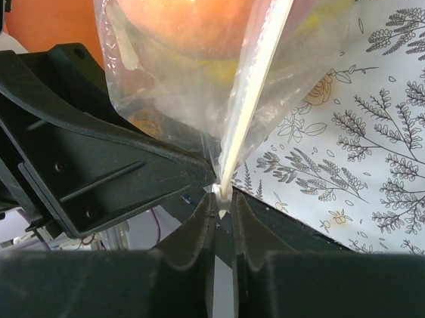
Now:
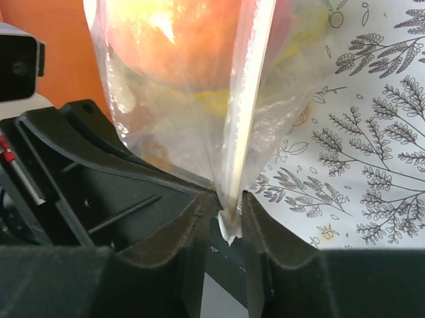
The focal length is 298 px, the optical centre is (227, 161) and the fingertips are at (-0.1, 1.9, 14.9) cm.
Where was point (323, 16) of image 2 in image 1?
out of view
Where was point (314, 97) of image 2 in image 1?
[338, 76]
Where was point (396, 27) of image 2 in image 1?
out of view
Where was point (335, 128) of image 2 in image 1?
[359, 111]
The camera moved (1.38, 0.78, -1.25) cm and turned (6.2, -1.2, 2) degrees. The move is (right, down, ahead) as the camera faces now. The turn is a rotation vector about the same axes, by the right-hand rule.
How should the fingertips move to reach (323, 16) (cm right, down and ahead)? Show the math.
Same point in image 1: out of view, so can't triangulate
Estimated depth ≈ 17.5 cm
Right of the camera = (x − centre x) × depth ÷ focal length = (323 − 227) × 17.5 ÷ 298 = 5.6 cm
Down from the camera = (y − centre y) × depth ÷ focal length = (16 − 161) × 17.5 ÷ 298 = -8.5 cm
Offset = (right, down, depth) − fingertips = (5.6, -8.5, 17.5) − (-0.1, 1.9, 14.9) = (5.7, -10.4, 2.6) cm
Between the fingers? no
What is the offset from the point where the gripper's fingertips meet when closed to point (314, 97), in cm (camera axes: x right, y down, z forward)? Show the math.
Same point in image 1: (338, 76)
Lens distortion: small
Without the rotation = (338, 76) rotated by (-6.2, 1.2, -2) degrees = (340, 106)
Parallax in x = 340 − 314 = 26 px
Pixels from centre = 340 − 227 = 113 px
Depth = (focal length × move right − pixels from centre × move ahead) ÷ parallax = (298 × 1.38 − 113 × (-1.25)) ÷ 26 = (411.24 − (-141.25)) ÷ 26 = 552.49 ÷ 26 = 21.2 cm
Right of the camera = (x − centre x) × depth ÷ focal length = (314 − 227) × 21.2 ÷ 298 = 6.2 cm
Down from the camera = (y − centre y) × depth ÷ focal length = (97 − 161) × 21.2 ÷ 298 = -4.6 cm
Offset = (right, down, depth) − fingertips = (6.2, -4.6, 21.2) − (-0.1, 1.9, 14.9) = (6.3, -6.5, 6.3) cm
Between the fingers? no
